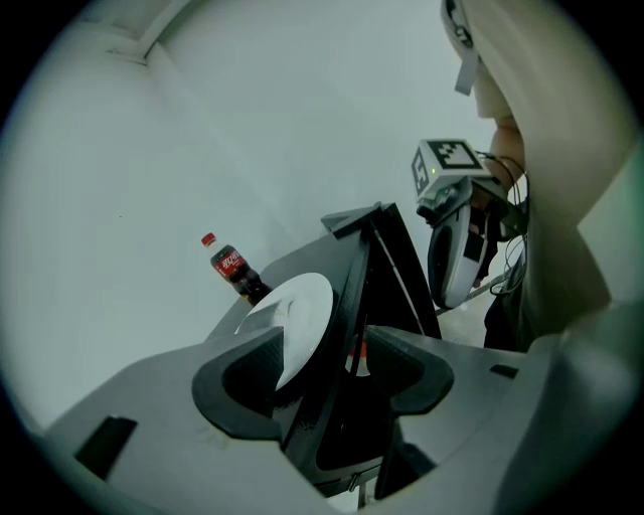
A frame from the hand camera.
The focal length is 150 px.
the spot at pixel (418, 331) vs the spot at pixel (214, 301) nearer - The spot at pixel (214, 301).
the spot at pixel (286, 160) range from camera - 55.8 cm.
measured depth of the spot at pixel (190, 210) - 40.6 cm.
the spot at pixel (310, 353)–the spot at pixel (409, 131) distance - 75.3 cm.
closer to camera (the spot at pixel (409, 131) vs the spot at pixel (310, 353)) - The spot at pixel (310, 353).
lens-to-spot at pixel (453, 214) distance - 13.2 cm.
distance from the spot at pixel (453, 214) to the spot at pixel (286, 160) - 62.7 cm.
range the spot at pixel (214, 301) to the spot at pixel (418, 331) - 66.8 cm.
